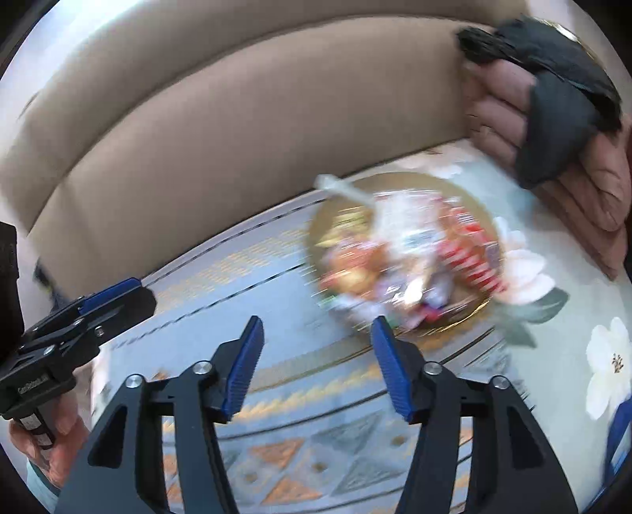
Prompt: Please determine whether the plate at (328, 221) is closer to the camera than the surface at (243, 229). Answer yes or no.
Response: yes

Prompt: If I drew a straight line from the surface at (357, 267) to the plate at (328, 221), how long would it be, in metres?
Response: 0.106 m

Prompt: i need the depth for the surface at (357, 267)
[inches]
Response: 10.3 in

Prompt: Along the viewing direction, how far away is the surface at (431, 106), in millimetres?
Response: 419 mm

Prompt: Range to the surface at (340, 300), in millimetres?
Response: 254 mm

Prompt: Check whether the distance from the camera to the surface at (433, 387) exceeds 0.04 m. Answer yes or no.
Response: yes

